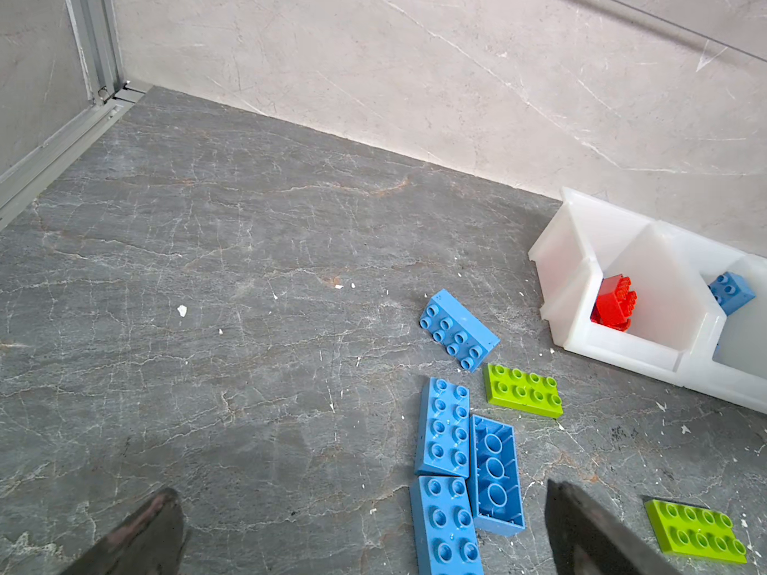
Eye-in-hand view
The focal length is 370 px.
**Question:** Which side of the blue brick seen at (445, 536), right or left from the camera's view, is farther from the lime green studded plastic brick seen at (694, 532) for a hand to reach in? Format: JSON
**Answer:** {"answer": "left"}

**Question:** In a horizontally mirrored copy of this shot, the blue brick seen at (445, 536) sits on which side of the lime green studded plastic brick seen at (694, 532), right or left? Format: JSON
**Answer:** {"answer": "right"}

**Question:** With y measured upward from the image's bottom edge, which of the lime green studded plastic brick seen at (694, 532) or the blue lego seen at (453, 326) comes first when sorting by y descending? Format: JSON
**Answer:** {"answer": "the blue lego"}

